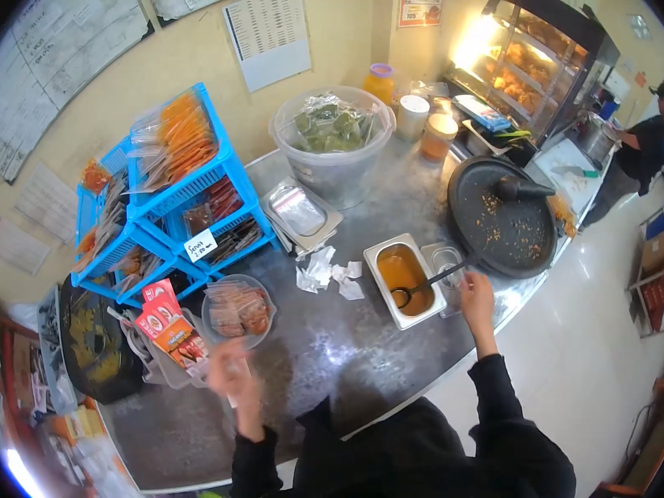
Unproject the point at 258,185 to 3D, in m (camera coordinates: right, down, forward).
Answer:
(-0.223, -0.192, 0.735)

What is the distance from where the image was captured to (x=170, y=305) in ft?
1.54

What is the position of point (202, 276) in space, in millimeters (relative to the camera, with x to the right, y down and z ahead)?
(-304, 66, 545)

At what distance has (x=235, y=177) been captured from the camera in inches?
14.72

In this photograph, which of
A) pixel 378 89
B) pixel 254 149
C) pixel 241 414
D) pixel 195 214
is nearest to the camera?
pixel 241 414

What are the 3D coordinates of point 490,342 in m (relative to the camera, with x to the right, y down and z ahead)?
(0.308, 0.182, 0.405)

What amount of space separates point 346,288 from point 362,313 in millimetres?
68

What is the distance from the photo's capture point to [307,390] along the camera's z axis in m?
0.51

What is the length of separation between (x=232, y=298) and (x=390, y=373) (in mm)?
384

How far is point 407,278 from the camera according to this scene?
54.9 cm

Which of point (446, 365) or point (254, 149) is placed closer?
point (446, 365)

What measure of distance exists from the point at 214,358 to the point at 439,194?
0.68 m

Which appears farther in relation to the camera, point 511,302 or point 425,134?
point 425,134

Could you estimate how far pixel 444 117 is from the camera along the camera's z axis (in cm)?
61.9

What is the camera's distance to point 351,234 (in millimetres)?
663

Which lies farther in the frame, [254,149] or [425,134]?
[254,149]

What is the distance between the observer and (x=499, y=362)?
37.9 cm

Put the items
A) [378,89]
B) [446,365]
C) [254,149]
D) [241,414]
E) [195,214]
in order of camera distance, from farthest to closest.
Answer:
[254,149] → [378,89] → [446,365] → [195,214] → [241,414]

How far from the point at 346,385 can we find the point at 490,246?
0.48 m

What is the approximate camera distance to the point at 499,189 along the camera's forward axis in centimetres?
61.7

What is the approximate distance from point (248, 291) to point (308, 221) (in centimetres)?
19.5

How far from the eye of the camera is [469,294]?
0.46 m

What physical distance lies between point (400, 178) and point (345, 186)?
0.681 ft
